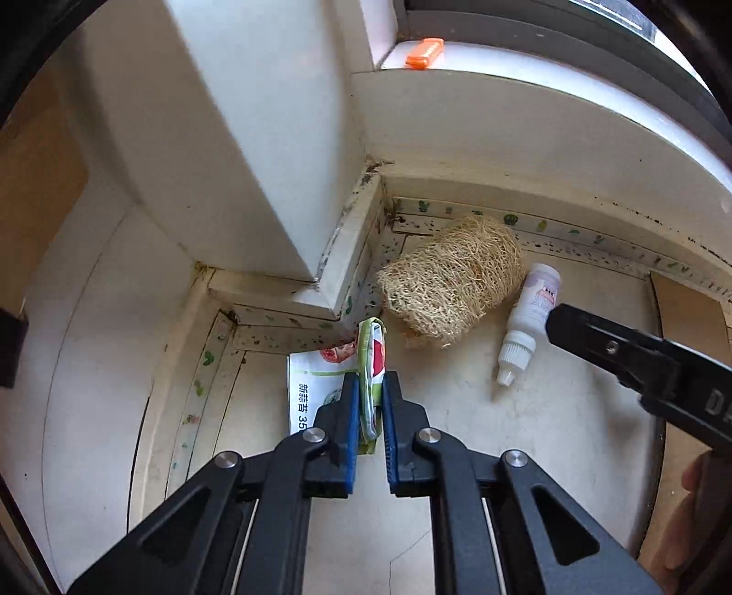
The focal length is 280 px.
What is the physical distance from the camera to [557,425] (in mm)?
118

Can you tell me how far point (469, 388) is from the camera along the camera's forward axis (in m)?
0.139

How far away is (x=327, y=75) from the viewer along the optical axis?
0.327 ft

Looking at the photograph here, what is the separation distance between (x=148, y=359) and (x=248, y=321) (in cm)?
7.0

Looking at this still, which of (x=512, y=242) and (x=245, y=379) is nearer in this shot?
(x=512, y=242)

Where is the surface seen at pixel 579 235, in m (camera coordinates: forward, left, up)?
(0.152, -0.153, 0.053)

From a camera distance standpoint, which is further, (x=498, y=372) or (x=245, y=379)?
(x=245, y=379)

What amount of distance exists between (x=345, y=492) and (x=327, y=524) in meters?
0.081

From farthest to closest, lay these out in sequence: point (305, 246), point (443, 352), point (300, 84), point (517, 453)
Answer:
point (443, 352), point (305, 246), point (300, 84), point (517, 453)

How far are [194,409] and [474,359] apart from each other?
0.575 feet

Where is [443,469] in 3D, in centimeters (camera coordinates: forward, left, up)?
(6.2, -2.0, -4.1)

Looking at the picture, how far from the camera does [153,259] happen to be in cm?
12.4

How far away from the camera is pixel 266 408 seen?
152 mm

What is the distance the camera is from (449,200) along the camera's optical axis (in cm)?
17.2

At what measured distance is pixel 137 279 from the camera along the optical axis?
11.7cm

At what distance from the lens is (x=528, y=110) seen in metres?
0.107

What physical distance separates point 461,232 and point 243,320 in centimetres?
13.9

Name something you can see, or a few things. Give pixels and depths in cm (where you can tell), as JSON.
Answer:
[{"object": "countertop", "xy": [458, 431]}, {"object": "food wrapper", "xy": [320, 389], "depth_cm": 13.0}]
